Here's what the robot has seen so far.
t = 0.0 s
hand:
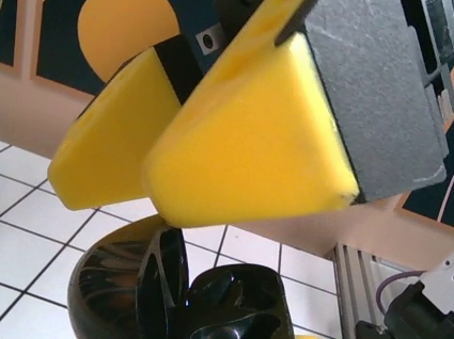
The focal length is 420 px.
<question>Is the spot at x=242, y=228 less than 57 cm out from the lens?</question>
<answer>no</answer>
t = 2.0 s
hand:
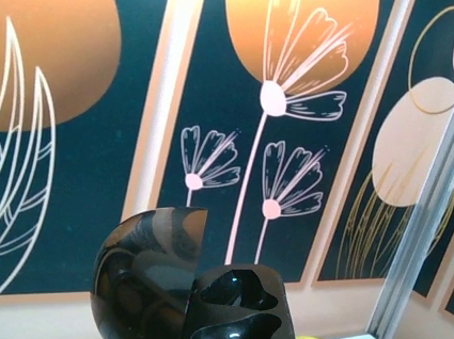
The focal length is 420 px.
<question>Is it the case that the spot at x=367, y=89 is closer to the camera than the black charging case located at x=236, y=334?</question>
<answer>no</answer>
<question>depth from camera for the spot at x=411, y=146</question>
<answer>78.7 cm</answer>
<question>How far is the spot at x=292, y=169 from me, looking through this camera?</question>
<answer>65.7 cm</answer>
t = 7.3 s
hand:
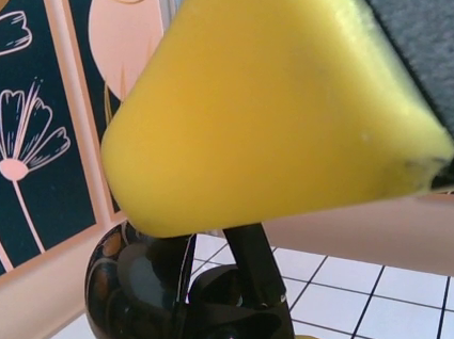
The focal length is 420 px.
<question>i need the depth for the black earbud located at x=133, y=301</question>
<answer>6.2 cm</answer>
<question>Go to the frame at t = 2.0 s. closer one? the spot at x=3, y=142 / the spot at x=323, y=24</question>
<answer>the spot at x=3, y=142</answer>
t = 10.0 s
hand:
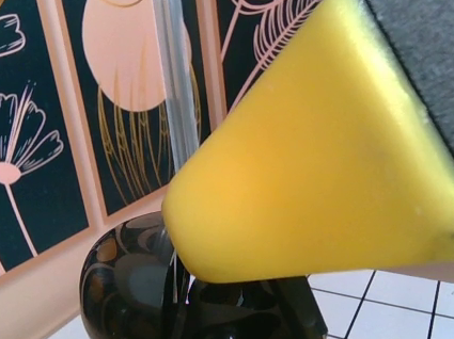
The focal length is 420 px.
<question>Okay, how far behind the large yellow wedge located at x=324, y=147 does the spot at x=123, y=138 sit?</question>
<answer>72.8 cm</answer>
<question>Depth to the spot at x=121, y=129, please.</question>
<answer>77.4 cm</answer>
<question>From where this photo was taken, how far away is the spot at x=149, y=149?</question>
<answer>84.3 cm</answer>
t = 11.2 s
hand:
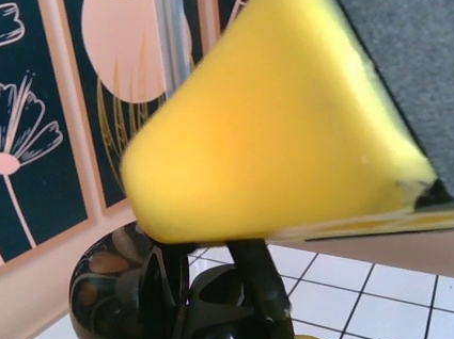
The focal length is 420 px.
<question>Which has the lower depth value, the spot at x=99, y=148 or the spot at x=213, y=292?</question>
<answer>the spot at x=213, y=292</answer>
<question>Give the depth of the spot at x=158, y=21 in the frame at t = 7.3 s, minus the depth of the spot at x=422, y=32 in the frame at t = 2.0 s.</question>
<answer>12.4 cm</answer>
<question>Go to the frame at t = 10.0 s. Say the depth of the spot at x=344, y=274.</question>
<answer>70.2 cm</answer>
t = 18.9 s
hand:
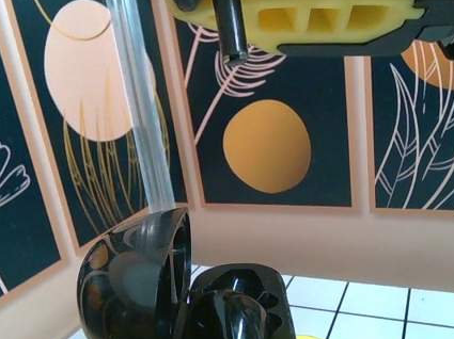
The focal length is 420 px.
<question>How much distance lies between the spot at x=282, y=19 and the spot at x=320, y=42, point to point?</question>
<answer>1.5 cm</answer>
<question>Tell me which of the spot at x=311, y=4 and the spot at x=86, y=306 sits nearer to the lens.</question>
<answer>the spot at x=86, y=306</answer>
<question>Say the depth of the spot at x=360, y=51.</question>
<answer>12.7 cm</answer>
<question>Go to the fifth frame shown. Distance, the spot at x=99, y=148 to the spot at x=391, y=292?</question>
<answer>53.0 cm</answer>
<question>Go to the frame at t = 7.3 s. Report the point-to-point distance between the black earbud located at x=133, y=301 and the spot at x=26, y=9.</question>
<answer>64.1 cm</answer>
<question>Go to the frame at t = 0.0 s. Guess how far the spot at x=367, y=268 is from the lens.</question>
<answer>75.0 cm</answer>
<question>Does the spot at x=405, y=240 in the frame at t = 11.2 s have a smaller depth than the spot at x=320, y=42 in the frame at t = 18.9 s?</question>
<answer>no</answer>
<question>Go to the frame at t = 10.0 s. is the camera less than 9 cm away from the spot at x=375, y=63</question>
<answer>yes</answer>
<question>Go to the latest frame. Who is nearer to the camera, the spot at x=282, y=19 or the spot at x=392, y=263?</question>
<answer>the spot at x=282, y=19</answer>
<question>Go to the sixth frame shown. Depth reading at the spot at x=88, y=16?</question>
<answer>78.0 cm</answer>
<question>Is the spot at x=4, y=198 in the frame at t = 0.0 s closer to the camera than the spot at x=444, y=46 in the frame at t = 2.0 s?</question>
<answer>yes</answer>
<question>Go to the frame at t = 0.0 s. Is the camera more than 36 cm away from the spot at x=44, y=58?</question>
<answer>yes</answer>
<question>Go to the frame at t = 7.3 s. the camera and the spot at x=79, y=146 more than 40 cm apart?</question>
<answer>yes</answer>
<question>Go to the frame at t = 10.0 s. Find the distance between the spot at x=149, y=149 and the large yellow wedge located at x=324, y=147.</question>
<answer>81.1 cm</answer>
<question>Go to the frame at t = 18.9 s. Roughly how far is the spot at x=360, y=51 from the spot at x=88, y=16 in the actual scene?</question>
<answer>75.2 cm</answer>
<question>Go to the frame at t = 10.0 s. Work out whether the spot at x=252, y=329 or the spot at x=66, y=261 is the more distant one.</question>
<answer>the spot at x=66, y=261</answer>
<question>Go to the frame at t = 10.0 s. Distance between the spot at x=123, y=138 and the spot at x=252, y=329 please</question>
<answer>73.5 cm</answer>
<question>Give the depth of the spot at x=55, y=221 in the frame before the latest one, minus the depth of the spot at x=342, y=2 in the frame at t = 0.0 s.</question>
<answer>58.5 cm</answer>
